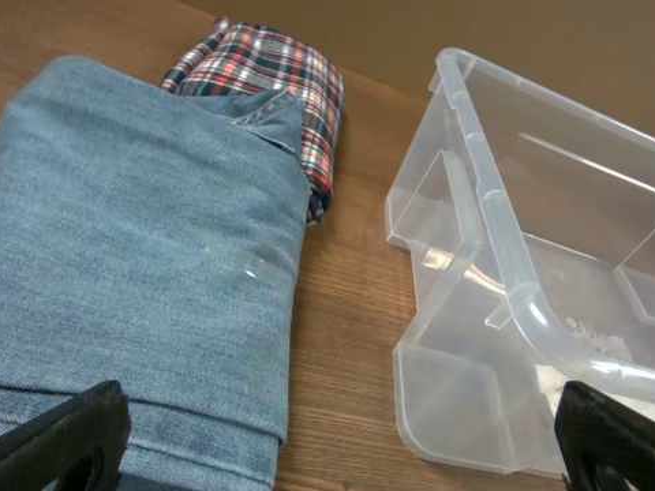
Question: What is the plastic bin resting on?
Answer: a brown wooden surface

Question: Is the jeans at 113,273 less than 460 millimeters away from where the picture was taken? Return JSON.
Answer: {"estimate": true}

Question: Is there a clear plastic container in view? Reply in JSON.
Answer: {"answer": "yes"}

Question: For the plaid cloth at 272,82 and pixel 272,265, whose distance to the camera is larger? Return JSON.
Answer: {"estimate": "plaid cloth at 272,82"}

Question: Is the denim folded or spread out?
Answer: The denim is folded.

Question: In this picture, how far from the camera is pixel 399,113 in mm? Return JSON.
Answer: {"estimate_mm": 538}

